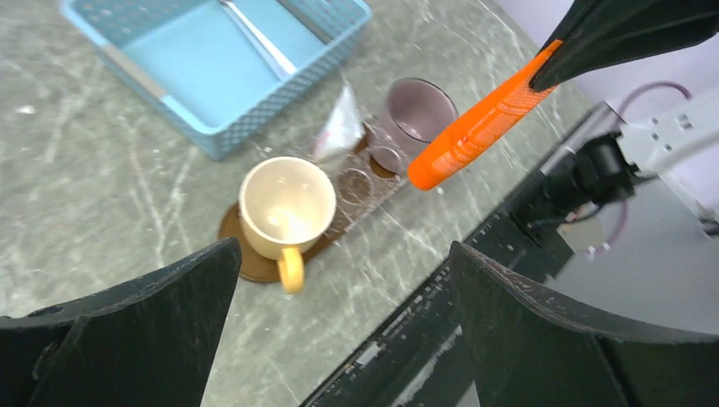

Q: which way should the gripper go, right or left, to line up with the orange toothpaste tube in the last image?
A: right
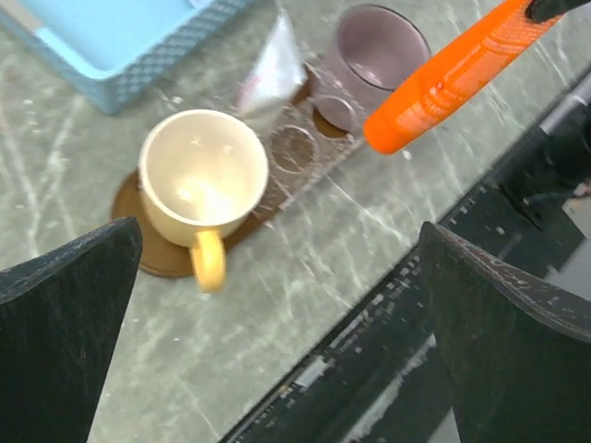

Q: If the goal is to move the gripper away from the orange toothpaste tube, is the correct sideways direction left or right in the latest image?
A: left
